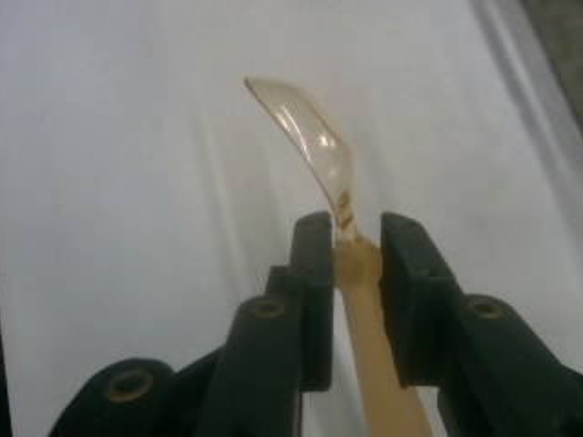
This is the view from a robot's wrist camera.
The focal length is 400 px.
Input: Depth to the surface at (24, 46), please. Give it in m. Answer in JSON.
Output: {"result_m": 0.168}
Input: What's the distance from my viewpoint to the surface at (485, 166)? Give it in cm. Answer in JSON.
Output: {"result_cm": 16.6}
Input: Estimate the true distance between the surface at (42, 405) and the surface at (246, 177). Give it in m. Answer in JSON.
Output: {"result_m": 0.103}
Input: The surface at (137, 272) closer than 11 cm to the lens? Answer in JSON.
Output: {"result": false}
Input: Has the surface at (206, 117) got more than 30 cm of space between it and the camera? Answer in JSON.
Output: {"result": false}
